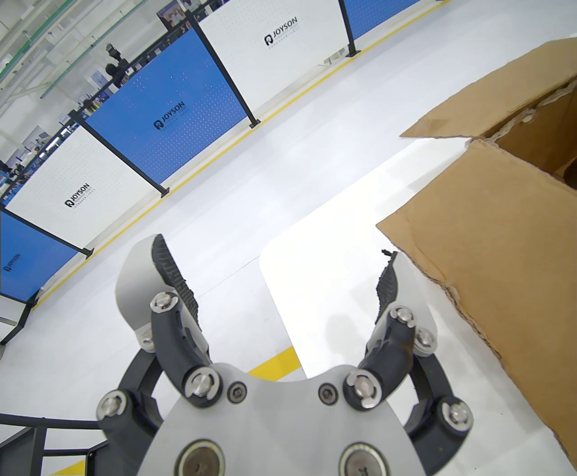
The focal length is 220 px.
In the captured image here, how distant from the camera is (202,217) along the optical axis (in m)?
1.988

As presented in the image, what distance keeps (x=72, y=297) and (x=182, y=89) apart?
104.22 inches

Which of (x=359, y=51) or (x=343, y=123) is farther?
(x=359, y=51)

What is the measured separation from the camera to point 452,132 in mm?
226

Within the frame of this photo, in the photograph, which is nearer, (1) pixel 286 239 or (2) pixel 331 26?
(1) pixel 286 239

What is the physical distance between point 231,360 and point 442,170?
1245 millimetres

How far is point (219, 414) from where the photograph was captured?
0.068m

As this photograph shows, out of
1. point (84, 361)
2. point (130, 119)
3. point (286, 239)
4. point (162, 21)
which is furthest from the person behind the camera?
point (162, 21)

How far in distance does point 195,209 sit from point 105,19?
636.7 cm

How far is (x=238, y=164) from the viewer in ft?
7.256

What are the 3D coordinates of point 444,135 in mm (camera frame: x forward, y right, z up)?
(236, 188, 123)

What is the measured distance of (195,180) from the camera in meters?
2.467

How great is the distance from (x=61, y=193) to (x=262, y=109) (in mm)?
2509

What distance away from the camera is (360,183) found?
44.0cm

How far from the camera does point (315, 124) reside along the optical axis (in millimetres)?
1961

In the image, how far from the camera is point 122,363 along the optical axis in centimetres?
150.1

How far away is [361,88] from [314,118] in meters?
0.507

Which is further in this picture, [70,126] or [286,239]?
[70,126]

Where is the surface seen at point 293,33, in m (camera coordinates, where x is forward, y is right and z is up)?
(2.126, 0.144, 2.172)

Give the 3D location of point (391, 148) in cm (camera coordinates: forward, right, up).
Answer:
(140.9, 74.0, 62.9)

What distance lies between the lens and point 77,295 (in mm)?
2338

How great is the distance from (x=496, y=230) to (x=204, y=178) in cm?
254.0

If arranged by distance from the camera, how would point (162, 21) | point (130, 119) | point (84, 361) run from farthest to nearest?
point (162, 21) > point (130, 119) > point (84, 361)
